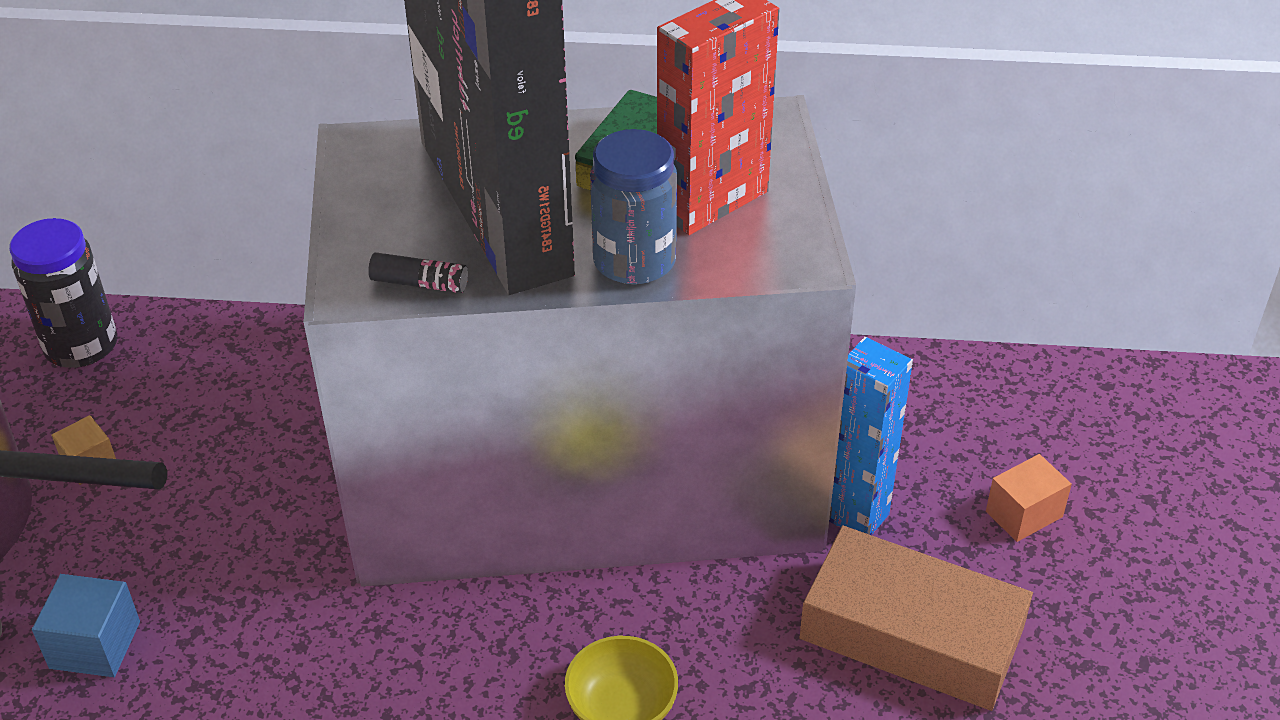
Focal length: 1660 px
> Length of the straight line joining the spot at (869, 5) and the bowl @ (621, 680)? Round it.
approximately 7 ft
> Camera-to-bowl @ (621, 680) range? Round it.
approximately 4 ft
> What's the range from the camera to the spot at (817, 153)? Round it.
approximately 4 ft
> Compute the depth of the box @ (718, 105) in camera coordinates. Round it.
approximately 4 ft
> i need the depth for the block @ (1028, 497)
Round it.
approximately 5 ft
